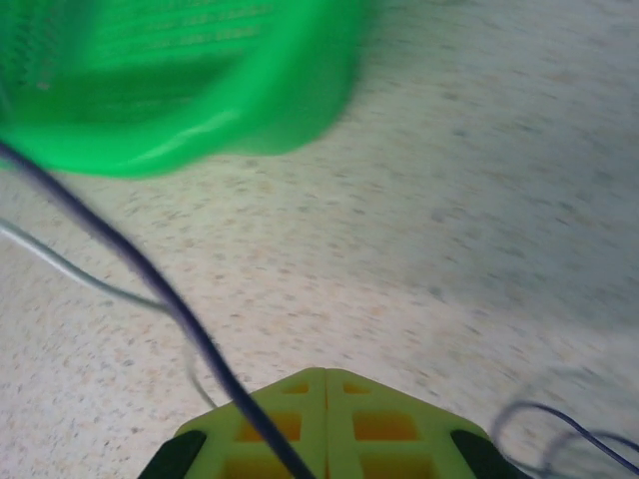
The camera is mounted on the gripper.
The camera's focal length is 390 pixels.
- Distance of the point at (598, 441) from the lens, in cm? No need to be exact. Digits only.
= 14
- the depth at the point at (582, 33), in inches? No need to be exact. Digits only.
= 6
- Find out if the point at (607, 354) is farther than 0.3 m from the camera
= no
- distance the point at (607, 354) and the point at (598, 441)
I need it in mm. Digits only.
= 30
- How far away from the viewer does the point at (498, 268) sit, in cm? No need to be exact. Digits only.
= 15
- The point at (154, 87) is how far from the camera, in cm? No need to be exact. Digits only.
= 23
